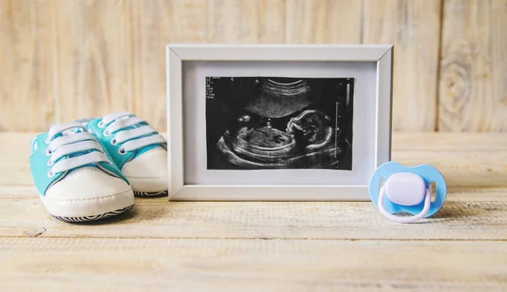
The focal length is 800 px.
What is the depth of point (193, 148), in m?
0.508
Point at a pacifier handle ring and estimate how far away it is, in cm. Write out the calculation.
Position in the image: (405, 219)
Opposite edges: (378, 208), (428, 209)
Apparent span = √((428 − 378)² + (209 − 208)²) = 50 px
Actual span ≈ 2.8 cm
Depth = focal length × actual span ÷ apparent span = 800 × 2.8 ÷ 50 = 44.8 cm
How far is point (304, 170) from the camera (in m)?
0.504
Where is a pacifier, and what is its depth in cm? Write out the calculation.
Position in the image: (407, 191)
Opposite edges: (369, 188), (446, 193)
Apparent span = √((446 − 369)² + (193 − 188)²) = 77 px
Actual span ≈ 4.5 cm
Depth = focal length × actual span ÷ apparent span = 800 × 4.5 ÷ 77 = 46.8 cm
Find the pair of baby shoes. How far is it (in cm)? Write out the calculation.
Position in the image: (98, 166)
Opposite edges: (34, 180), (166, 153)
Apparent span = √((166 − 34)² + (180 − 153)²) = 135 px
Actual span ≈ 8.2 cm
Depth = focal length × actual span ÷ apparent span = 800 × 8.2 ÷ 135 = 48.6 cm
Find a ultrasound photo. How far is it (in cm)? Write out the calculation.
Position in the image: (279, 123)
Opposite edges: (206, 123), (351, 123)
Apparent span = 351 − 206 = 145 px
Actual span ≈ 9.2 cm
Depth = focal length × actual span ÷ apparent span = 800 × 9.2 ÷ 145 = 50.8 cm
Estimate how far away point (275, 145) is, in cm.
50.3
